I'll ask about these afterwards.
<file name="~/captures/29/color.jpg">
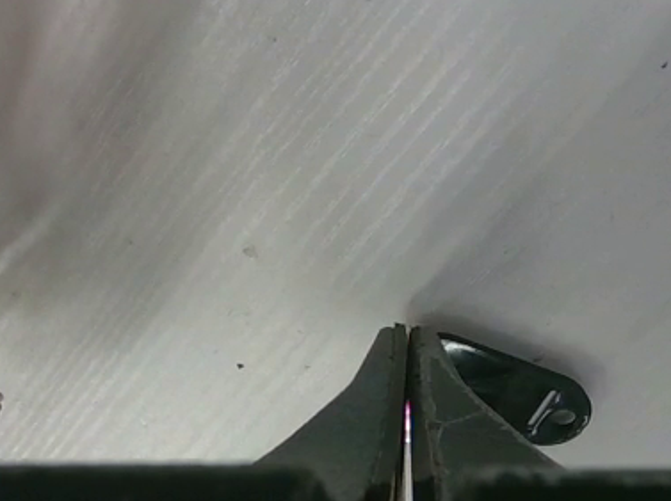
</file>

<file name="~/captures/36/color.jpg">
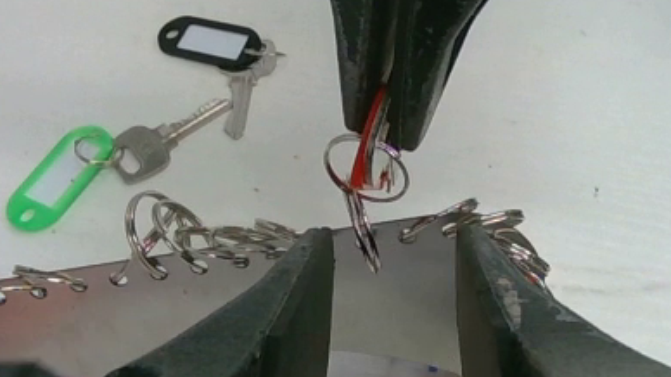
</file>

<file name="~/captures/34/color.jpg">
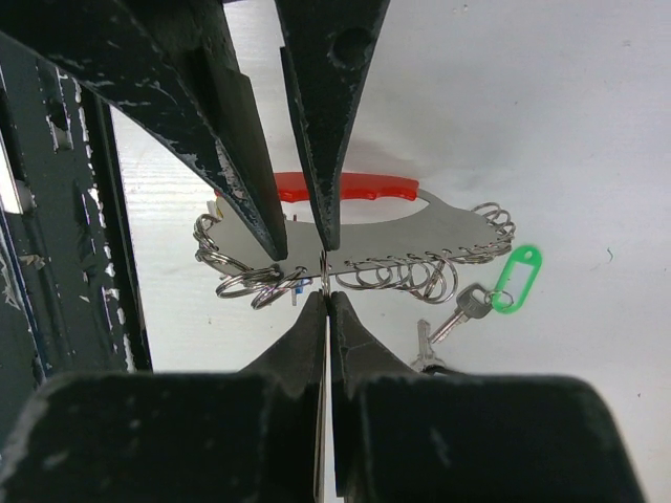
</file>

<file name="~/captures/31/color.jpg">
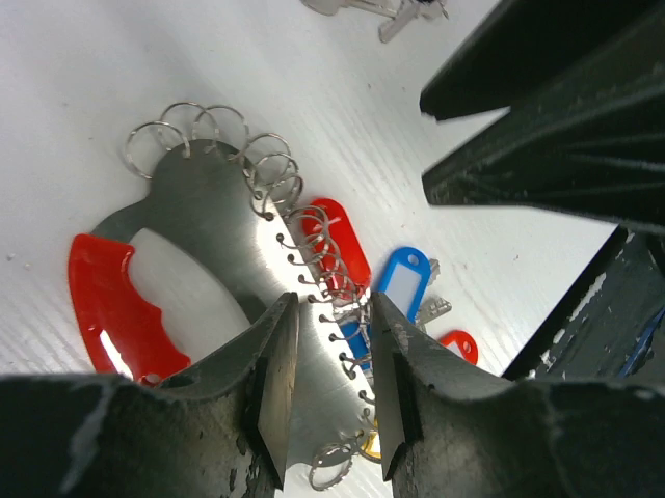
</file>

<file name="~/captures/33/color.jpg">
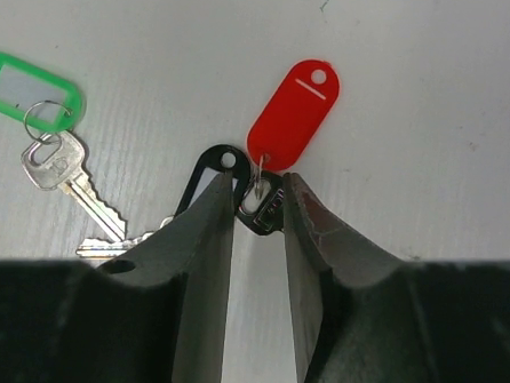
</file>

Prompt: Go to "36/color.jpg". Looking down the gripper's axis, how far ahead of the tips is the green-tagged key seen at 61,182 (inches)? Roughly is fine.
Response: Roughly 3 inches

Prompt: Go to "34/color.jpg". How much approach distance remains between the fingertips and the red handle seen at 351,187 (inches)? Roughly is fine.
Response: Roughly 4 inches

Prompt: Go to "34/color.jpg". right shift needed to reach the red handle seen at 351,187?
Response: Yes

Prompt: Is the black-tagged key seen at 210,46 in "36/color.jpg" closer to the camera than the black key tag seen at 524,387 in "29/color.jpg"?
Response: No

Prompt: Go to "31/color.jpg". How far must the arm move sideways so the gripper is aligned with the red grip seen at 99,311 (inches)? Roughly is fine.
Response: Left by 3 inches

